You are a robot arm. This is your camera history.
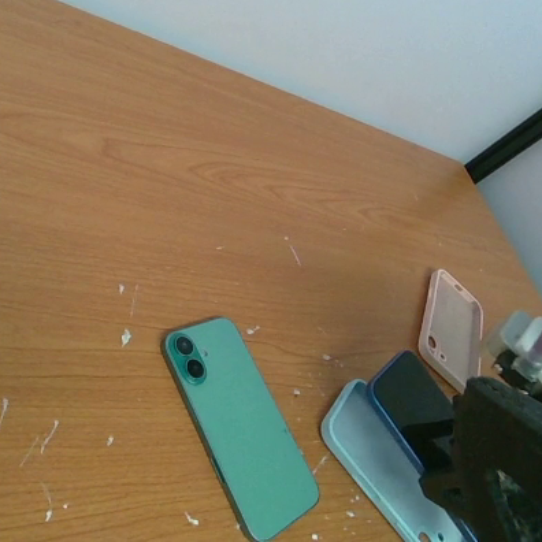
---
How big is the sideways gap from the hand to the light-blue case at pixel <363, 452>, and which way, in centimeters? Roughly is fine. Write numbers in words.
right: thirteen centimetres
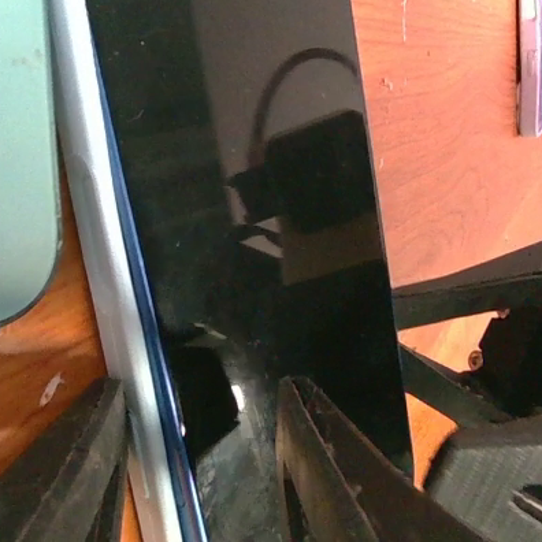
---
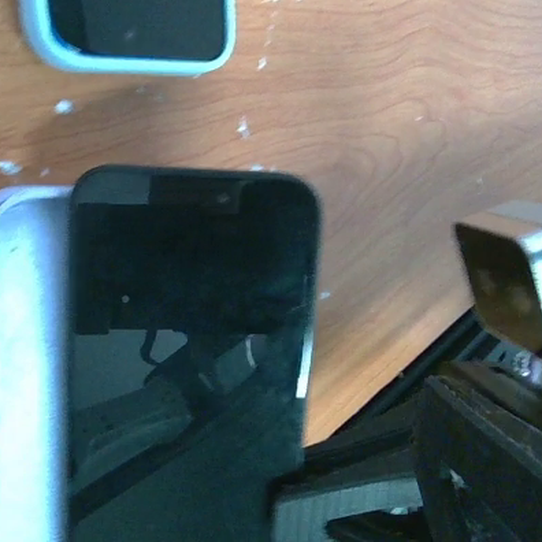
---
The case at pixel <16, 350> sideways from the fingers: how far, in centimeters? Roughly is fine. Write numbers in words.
left: five centimetres
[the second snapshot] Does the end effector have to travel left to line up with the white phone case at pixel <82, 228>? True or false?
true
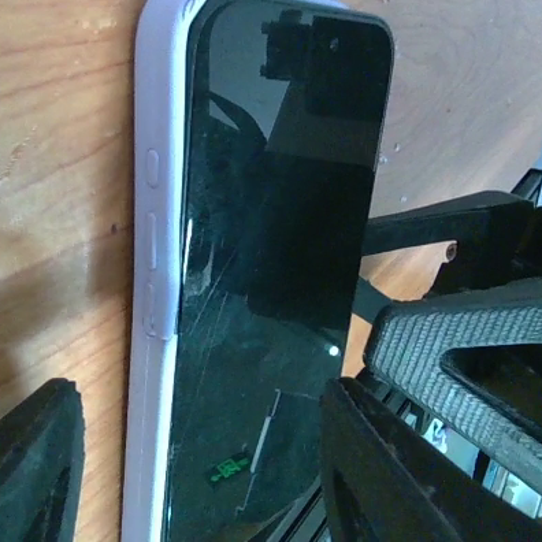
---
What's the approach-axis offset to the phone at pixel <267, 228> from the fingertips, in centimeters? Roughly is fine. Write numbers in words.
three centimetres
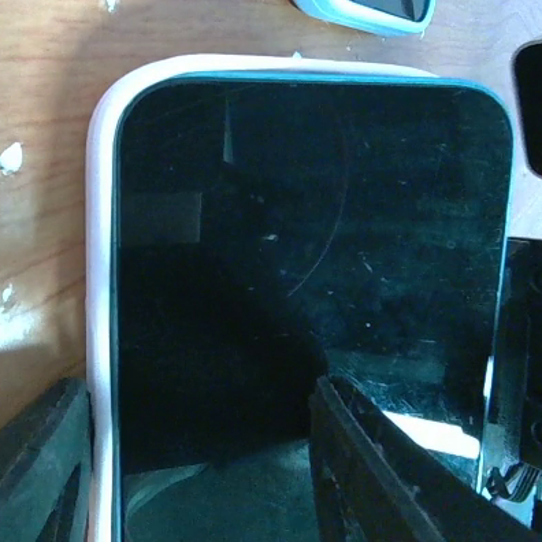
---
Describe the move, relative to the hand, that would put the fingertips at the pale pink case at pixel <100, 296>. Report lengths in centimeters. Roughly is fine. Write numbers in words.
left: two centimetres, then up: two centimetres, then forward: zero centimetres
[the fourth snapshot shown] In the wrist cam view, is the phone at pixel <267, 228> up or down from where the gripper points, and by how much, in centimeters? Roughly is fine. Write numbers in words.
up: two centimetres
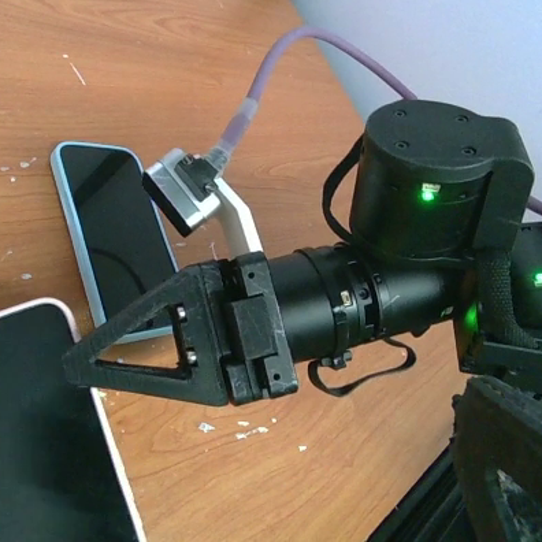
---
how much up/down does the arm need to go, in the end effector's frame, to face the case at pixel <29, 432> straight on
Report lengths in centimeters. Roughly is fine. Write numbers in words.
down: fifteen centimetres
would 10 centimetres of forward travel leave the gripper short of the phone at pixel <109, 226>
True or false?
true
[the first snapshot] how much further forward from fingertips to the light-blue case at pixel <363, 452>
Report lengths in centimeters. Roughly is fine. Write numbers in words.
twenty-three centimetres
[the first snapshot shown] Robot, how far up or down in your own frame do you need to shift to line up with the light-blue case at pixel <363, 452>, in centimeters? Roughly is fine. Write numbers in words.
down: twenty-eight centimetres
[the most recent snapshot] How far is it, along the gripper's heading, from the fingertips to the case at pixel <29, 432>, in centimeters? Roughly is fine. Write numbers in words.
thirteen centimetres
